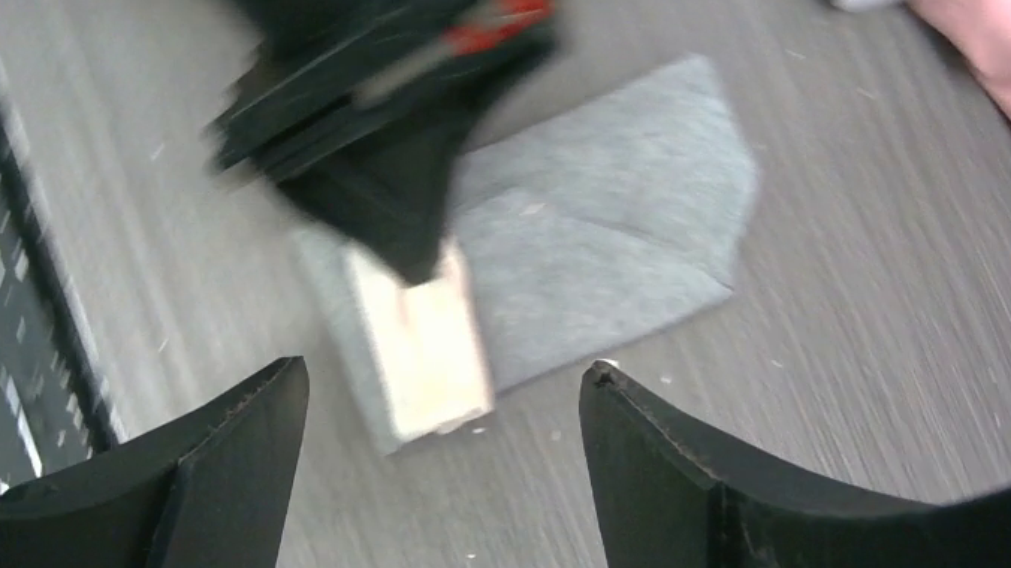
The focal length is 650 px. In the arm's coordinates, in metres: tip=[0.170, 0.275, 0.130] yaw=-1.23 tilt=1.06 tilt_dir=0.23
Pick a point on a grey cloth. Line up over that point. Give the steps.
Grey cloth: pixel (606, 201)
Going straight down, the gripper lands at: (393, 387)
Offset right in the picture: about 0.094 m
Offset up in the picture: about 0.083 m
Picture right, in the arm's axes = (cos(yaw), sin(yaw)) = (cos(-1.23), sin(-1.23)) = (0.334, -0.942)
Picture up, in the arm's axes = (-sin(yaw), cos(yaw)) = (0.942, 0.334)
Move = offset right * picture right + offset up * picture up = 0.094 * (0.334, -0.942) + 0.083 * (0.942, 0.334) = (0.110, -0.061) m
New position = tip + move = (0.170, 0.275) + (0.110, -0.061) = (0.280, 0.214) m
Distance to move = sqrt(0.110^2 + (-0.061)^2) = 0.126 m
Lined up before the move (within 0.02 m)? 0.126 >= 0.02, so no
